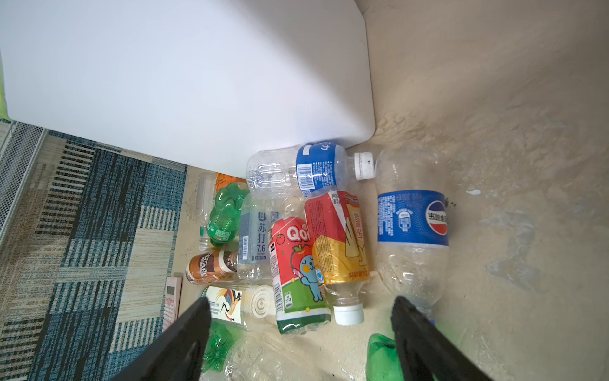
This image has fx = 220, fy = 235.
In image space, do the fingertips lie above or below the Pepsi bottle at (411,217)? Below.
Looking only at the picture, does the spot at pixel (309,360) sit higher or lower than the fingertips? Lower.
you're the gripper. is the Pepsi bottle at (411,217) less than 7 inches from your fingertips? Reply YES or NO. YES.
